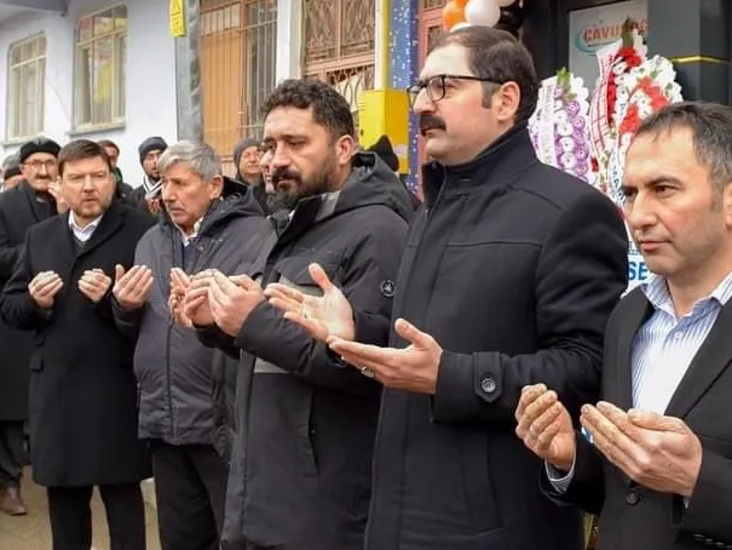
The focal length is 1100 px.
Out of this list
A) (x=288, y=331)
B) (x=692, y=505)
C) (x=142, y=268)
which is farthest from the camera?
(x=142, y=268)

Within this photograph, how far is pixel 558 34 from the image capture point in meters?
7.34

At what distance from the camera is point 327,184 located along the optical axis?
338cm

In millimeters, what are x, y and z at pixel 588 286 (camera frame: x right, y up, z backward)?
(525, -28, -2556)

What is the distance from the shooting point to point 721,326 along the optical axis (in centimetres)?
204

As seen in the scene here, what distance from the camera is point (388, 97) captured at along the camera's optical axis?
830 cm

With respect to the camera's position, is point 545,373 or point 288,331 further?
point 288,331

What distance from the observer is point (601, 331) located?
2.55 m

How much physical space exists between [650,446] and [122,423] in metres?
3.24

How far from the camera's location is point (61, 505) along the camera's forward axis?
481 cm

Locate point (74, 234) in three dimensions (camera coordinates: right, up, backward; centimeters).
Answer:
(-125, 19, -496)

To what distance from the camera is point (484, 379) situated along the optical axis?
2403mm

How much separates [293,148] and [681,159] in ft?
4.90

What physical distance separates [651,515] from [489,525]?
1.70ft

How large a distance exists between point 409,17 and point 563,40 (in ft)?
5.32

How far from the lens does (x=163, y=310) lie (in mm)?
4446

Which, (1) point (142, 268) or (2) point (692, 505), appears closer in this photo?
(2) point (692, 505)

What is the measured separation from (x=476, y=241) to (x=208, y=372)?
191cm

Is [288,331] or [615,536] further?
[288,331]

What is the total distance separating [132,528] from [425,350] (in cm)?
275

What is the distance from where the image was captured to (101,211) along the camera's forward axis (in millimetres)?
4880

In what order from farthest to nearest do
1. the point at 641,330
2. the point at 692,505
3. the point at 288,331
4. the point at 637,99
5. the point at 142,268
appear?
the point at 637,99
the point at 142,268
the point at 288,331
the point at 641,330
the point at 692,505

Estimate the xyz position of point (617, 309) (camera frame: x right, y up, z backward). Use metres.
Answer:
(0.55, -0.08, -2.35)
